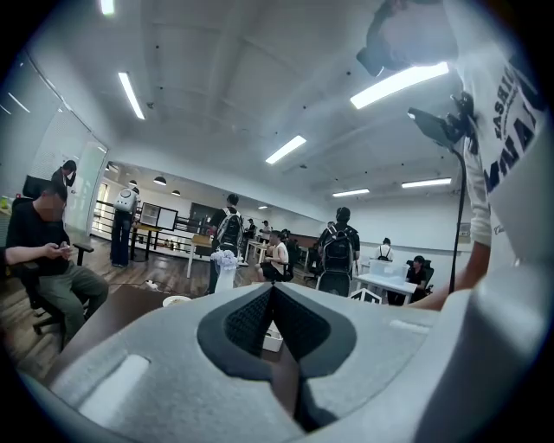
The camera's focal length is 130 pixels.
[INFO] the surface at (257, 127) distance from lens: 2.94m
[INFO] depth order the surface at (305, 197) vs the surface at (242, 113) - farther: the surface at (305, 197)
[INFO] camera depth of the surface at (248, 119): 2.73m
